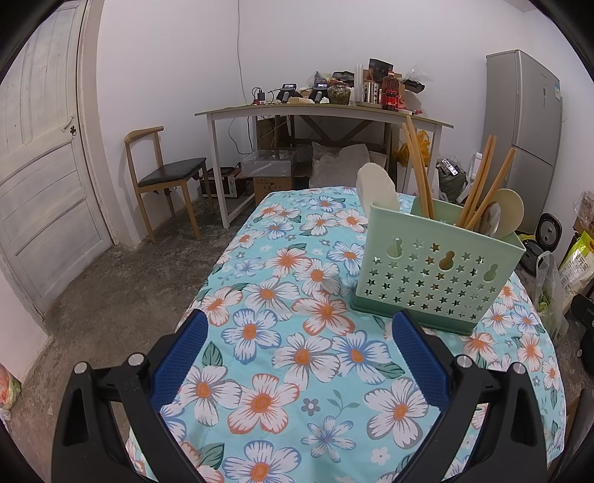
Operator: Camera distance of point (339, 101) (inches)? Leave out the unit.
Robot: 41.3
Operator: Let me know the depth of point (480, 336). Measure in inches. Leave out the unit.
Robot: 8.5
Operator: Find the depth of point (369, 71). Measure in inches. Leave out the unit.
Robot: 51.8
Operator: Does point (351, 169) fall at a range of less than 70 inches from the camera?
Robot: Yes
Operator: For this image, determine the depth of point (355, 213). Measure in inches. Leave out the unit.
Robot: 17.2
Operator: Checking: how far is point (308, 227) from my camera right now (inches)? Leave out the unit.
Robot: 15.8
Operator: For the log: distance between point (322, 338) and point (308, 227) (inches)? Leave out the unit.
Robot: 8.4
